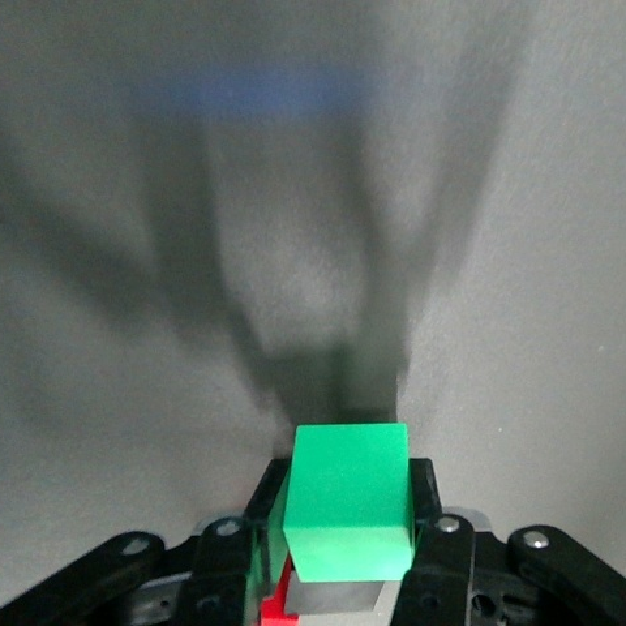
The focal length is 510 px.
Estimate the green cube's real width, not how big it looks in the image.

Around 3 cm.

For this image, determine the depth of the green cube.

Around 13 cm.

